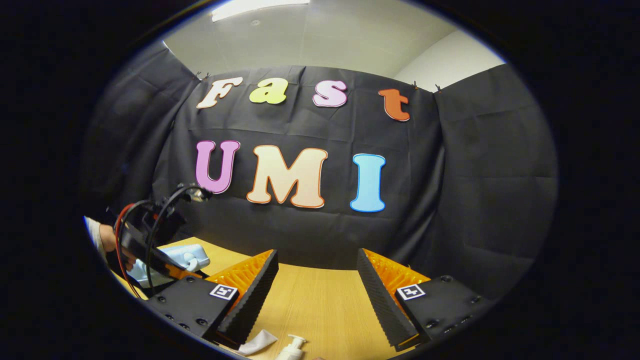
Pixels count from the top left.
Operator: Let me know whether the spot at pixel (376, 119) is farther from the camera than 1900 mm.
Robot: no
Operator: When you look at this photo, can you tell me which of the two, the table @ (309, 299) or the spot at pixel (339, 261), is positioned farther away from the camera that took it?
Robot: spot at pixel (339, 261)
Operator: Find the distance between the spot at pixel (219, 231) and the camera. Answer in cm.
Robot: 71.8
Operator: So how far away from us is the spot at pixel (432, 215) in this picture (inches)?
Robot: 30.5
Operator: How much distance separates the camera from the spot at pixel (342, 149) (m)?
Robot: 0.802
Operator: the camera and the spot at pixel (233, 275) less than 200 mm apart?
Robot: yes
